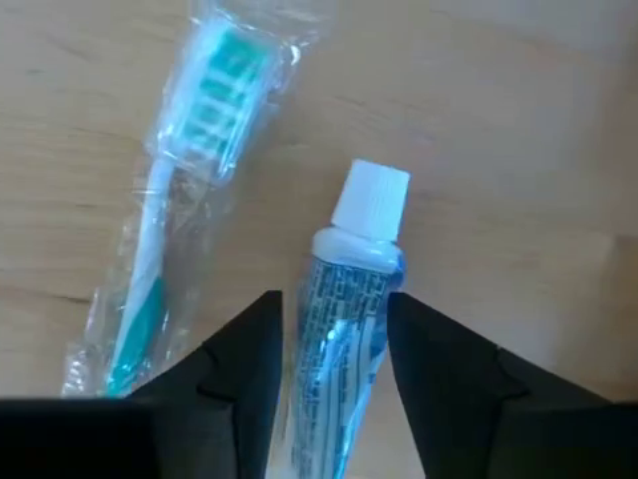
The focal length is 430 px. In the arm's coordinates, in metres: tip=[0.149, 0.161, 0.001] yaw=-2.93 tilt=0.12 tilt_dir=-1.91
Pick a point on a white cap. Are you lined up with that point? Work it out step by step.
White cap: pixel (371, 201)
Spot straight below the gripper: (341, 311)
Error right in the picture ≈ 0.007 m
Error up in the picture ≈ 0.028 m
Picture right, in the arm's axes = (cos(yaw), sin(yaw)) = (cos(-2.93), sin(-2.93)) = (-0.978, -0.210)
Picture up, in the arm's axes = (-sin(yaw), cos(yaw)) = (0.210, -0.978)
Move = error right · picture right + error up · picture up = 0.007 · (-0.978, -0.210) + 0.028 · (0.210, -0.978) = (-0.001, -0.029) m
Goal = tip + move = (0.149, 0.161) + (-0.001, -0.029) = (0.148, 0.132) m
Length of the move = √((-0.001)² + (-0.029)²) = 0.029 m
Lined up (within 0.02 m)? 0.029 ≥ 0.02, so no
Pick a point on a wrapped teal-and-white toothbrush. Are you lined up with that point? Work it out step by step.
Wrapped teal-and-white toothbrush: pixel (189, 166)
Spot straight below the gripper: (341, 311)
Error right in the picture ≈ -0.039 m
Error up in the picture ≈ 0.035 m
Picture right, in the arm's axes = (cos(yaw), sin(yaw)) = (cos(-2.93), sin(-2.93)) = (-0.978, -0.210)
Picture up, in the arm's axes = (-sin(yaw), cos(yaw)) = (0.210, -0.978)
Move = error right · picture right + error up · picture up = -0.039 · (-0.978, -0.210) + 0.035 · (0.210, -0.978) = (0.045, -0.026) m
Goal = tip + move = (0.149, 0.161) + (0.045, -0.026) = (0.194, 0.135) m
Length of the move = √(0.045² + (-0.026)²) = 0.052 m
Lined up (within 0.02 m)? 0.052 ≥ 0.02, so no
